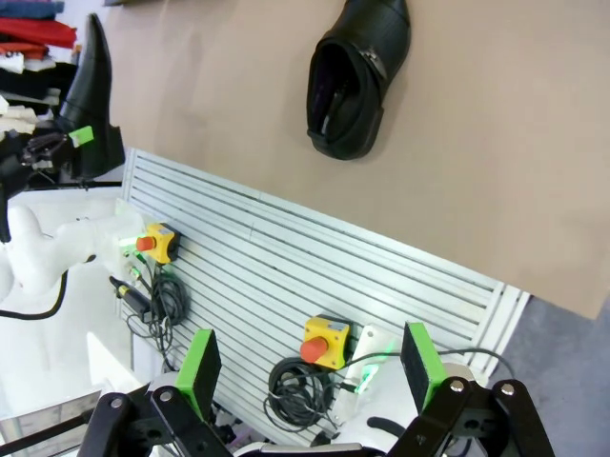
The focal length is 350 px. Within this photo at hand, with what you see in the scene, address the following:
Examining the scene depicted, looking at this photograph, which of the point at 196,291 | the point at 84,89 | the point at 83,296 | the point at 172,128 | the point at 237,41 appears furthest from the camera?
the point at 83,296

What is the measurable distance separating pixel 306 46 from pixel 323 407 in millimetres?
657

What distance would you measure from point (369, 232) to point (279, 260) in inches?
7.80

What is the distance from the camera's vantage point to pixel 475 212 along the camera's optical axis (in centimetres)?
37.6

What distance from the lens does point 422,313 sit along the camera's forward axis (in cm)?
55.4

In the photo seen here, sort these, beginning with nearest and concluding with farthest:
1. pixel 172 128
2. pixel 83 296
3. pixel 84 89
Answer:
pixel 84 89 < pixel 172 128 < pixel 83 296

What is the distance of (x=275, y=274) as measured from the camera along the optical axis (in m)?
0.699

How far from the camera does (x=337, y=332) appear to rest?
22.86 inches

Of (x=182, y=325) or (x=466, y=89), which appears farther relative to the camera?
(x=182, y=325)

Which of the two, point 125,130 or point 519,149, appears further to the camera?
point 125,130

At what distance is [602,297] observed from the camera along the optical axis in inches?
11.82

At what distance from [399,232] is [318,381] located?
387 millimetres

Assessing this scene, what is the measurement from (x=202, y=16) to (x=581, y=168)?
0.665 metres

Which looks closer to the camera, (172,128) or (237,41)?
(237,41)

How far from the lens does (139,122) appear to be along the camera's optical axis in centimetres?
67.2

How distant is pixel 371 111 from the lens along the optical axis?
0.368 metres

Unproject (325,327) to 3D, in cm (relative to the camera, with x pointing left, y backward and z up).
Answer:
(-3.6, -59.5, -16.4)

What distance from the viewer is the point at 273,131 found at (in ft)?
1.651

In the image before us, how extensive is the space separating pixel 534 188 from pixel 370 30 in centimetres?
26.0

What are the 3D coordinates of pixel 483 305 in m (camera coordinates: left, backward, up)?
(-0.288, -0.502, -0.114)

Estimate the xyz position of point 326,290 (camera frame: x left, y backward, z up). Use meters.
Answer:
(-0.040, -0.645, -0.105)

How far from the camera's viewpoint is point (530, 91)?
12.59 inches

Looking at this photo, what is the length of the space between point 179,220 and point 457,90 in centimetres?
69.6
